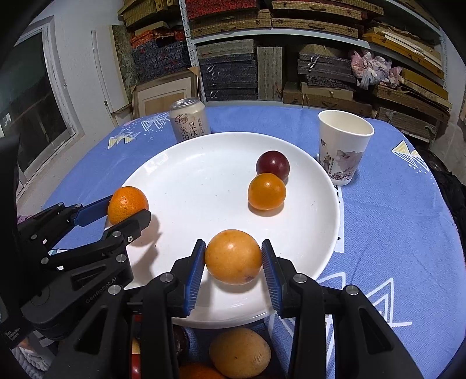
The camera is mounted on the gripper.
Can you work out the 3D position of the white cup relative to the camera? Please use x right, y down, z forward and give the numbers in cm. (11.6, -6.8, 15.2)
